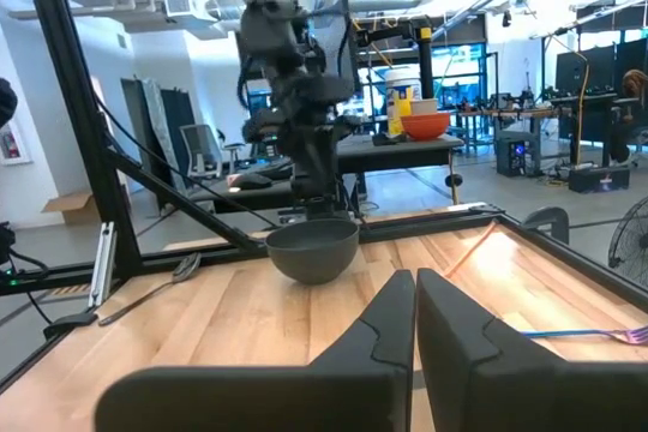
Prompt: For the fork @ (647, 335), give the up-or-down offset from the gripper's boresight in the wrist image. Use millimetres. No need to be exact. Positive means down.
Response: 200

Prompt: Project the fingertip-to-fork @ (647, 335) vector onto the approach axis: how long is it? Use millimetres. No need to be exact.
Response: 239

Prompt: what's the side-to-side gap from the fingers to the fork @ (647, 335)
Use millimetres. No need to be exact. Positive means right.
Response: 270

